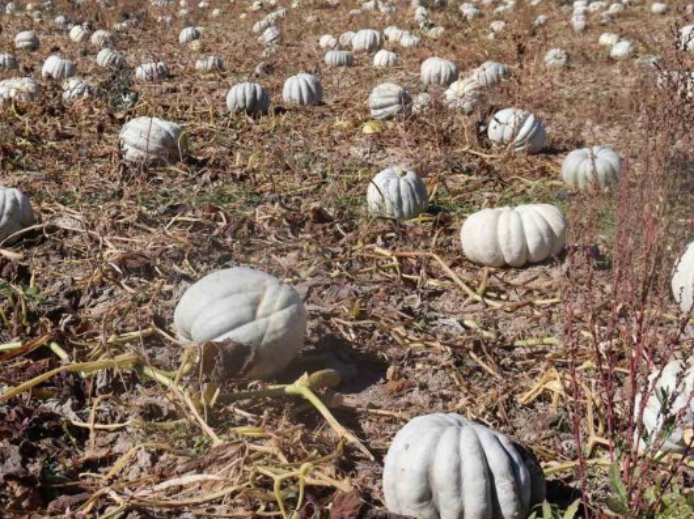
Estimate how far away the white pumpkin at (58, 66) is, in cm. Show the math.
Opposite edges: (41, 68), (75, 68)
Real span ~ 33.5 cm
Span in pixels = 75 - 41 = 34 px
Focal length ~ 810 px
Depth = focal length * real span / span in pixels = 810 * 33.5 / 34 = 798.1 cm
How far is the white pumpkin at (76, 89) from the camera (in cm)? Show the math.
Opposite edges: (62, 90), (94, 90)
Real span ~ 27.1 cm
Span in pixels = 94 - 62 = 32 px
Depth = focal length * real span / span in pixels = 810 * 27.1 / 32 = 686.0 cm
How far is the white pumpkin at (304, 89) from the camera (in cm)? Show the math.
Opposite edges: (281, 89), (322, 89)
Real span ~ 34.4 cm
Span in pixels = 322 - 281 = 41 px
Depth = focal length * real span / span in pixels = 810 * 34.4 / 41 = 679.6 cm
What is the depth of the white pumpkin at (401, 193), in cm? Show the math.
Opposite edges: (365, 193), (427, 193)
Real span ~ 33.1 cm
Span in pixels = 427 - 365 = 62 px
Depth = focal length * real span / span in pixels = 810 * 33.1 / 62 = 432.4 cm
